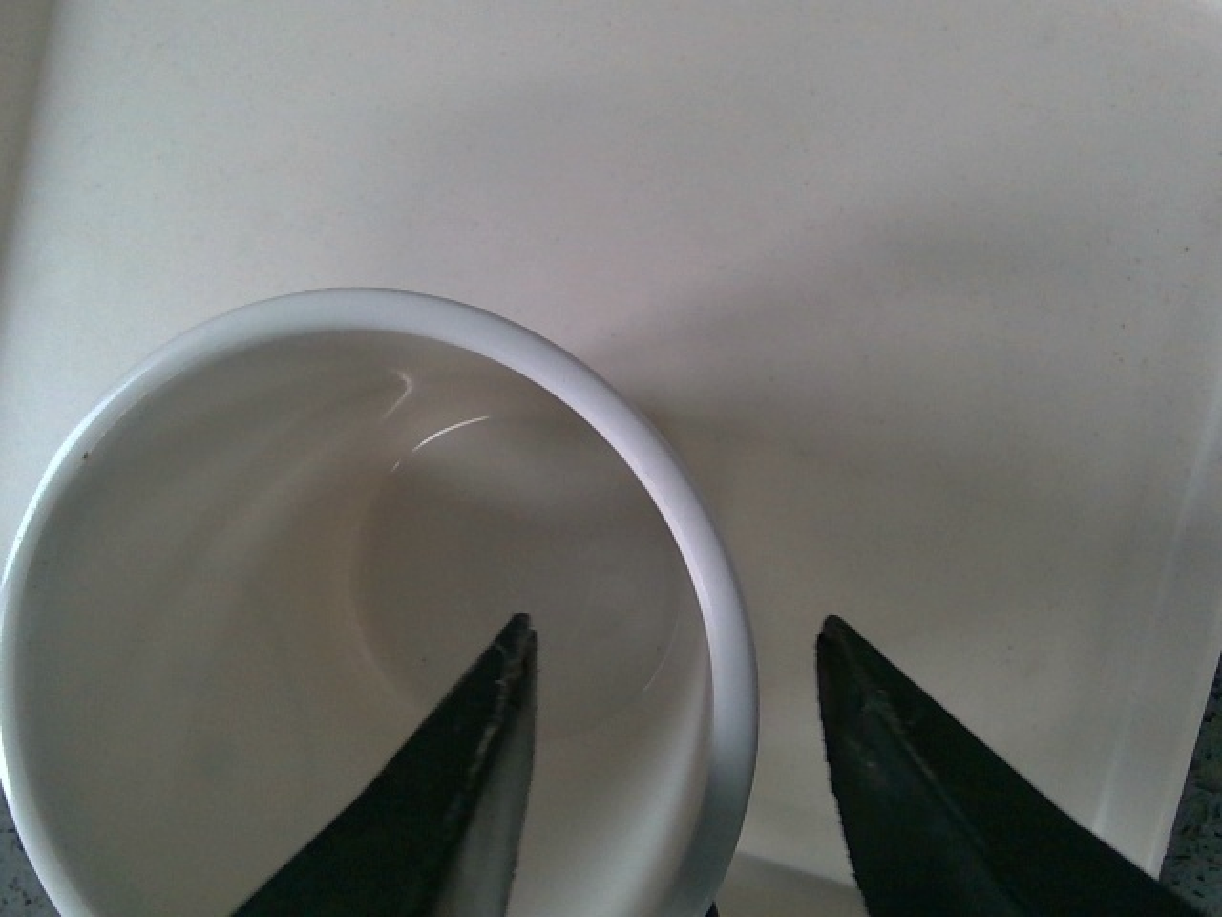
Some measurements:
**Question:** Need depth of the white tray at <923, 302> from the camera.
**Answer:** 16.5 cm

